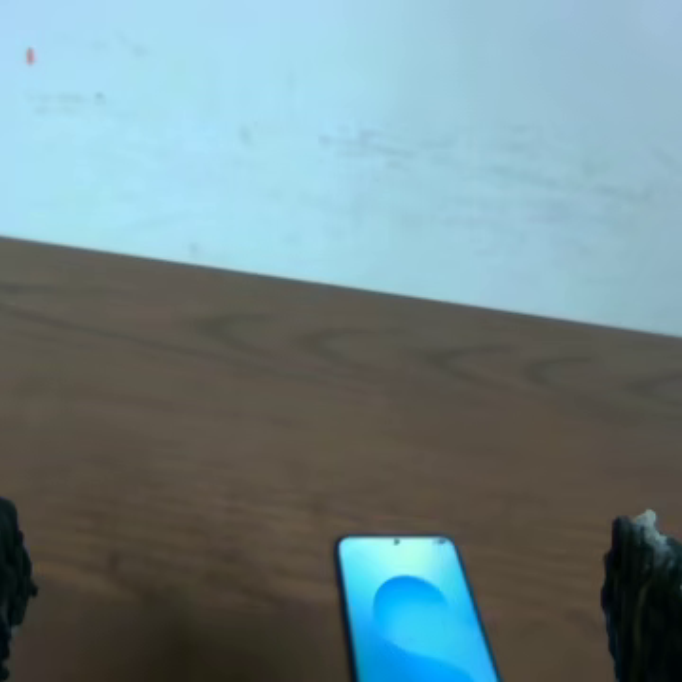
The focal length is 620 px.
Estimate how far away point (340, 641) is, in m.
0.319
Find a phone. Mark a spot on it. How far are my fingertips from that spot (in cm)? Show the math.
Where the fingertips would meet: pixel (317, 559), depth ≈ 9.5 cm
Phone: pixel (417, 637), depth ≈ 31.9 cm
Ahead = object depth - fingertip depth = 31.9 - 9.5 = 22.4 cm
Right of the fingertips ≈ 5.0 cm
Down from the fingertips ≈ 12.0 cm
Distance = sqrt(ahead^2 + right^2 + down^2) = sqrt(22.4^2 + 5.0^2 + 12.0^2) = 25.9 cm
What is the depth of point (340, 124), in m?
0.523
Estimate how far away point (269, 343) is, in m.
0.520
